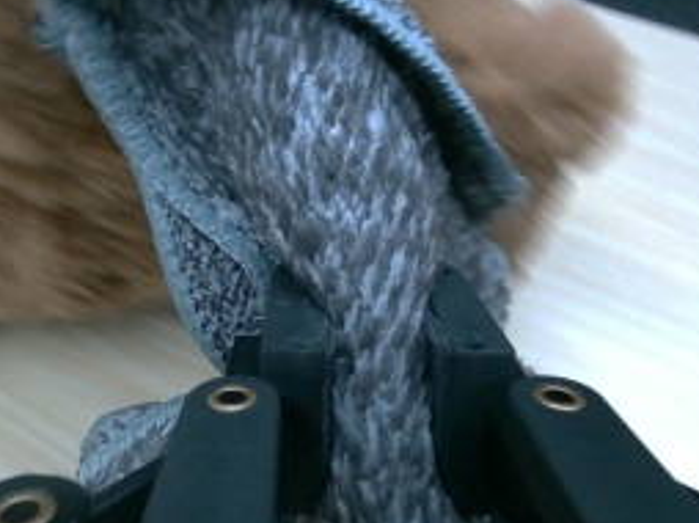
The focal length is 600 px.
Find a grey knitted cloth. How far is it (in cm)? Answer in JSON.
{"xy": [320, 163], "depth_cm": 8.6}
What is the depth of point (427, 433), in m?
0.078
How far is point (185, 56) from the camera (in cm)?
9.5
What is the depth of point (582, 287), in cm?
24.2
